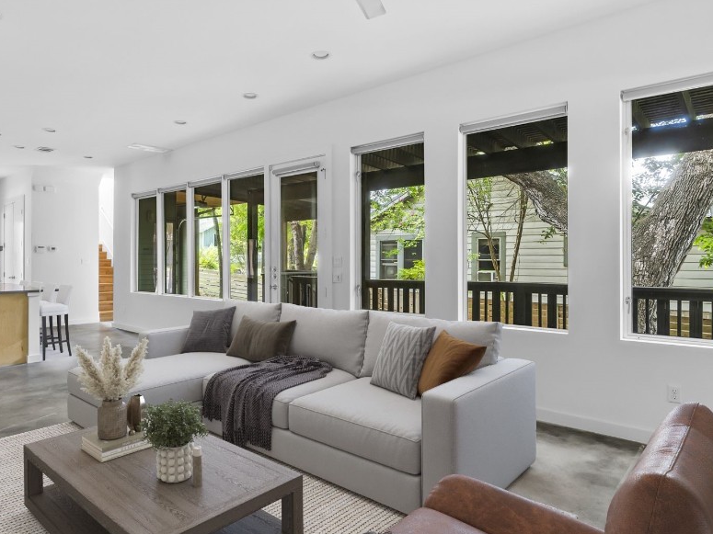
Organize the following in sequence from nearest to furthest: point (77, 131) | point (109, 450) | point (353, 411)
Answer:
point (109, 450), point (353, 411), point (77, 131)

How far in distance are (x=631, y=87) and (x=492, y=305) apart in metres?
1.86

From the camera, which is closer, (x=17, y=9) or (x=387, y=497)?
(x=387, y=497)

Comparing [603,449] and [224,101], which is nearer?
[603,449]

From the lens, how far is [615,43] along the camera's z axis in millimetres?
3737

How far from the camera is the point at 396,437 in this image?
245 cm

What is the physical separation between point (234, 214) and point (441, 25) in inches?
146

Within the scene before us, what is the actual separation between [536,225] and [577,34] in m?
1.42

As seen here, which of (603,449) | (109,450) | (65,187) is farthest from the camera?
(65,187)

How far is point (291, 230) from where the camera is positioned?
227 inches

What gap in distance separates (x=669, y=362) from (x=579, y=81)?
203 centimetres

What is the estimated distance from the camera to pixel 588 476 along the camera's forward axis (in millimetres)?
3056

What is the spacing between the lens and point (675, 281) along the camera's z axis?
3.73 metres

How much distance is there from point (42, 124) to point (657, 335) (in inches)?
258

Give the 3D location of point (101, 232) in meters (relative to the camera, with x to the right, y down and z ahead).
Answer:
(-5.64, -0.77, 10.58)

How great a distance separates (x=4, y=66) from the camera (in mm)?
3978

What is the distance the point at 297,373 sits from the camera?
130 inches

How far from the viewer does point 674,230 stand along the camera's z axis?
3.73m

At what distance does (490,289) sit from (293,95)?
2.69 meters

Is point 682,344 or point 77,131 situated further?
point 77,131

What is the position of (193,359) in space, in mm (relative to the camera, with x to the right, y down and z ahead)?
(-1241, 704, 3719)

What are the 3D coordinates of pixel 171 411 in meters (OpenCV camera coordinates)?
(-0.72, 0.56, 1.90)

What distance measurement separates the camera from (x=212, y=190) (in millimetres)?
6820
